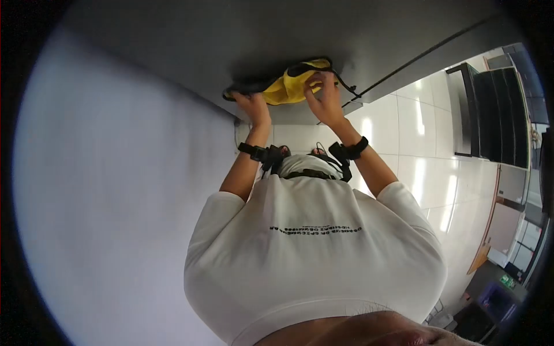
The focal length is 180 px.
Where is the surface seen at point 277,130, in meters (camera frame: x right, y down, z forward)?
(-0.058, -0.377, 1.512)

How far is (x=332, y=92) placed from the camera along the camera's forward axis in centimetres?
33.5

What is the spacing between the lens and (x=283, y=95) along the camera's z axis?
420 millimetres

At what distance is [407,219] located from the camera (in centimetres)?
26.1

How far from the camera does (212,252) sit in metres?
0.233

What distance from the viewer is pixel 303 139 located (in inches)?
64.35

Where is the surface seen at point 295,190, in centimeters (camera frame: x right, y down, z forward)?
(2.5, 3.7, 40.0)

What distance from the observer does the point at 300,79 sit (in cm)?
35.5

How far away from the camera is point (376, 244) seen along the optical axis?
21.4cm

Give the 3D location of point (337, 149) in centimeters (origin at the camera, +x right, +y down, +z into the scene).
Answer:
(13.2, -5.9, 42.7)

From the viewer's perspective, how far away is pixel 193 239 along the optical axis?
0.270 m

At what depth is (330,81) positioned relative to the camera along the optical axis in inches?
12.56
